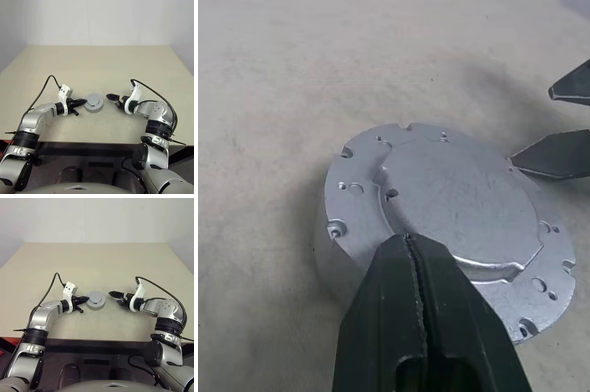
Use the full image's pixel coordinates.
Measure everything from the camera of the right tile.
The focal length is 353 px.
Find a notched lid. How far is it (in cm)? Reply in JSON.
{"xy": [456, 191], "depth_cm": 12.4}
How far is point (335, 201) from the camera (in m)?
0.114
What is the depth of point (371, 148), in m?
0.134
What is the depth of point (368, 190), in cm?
12.0
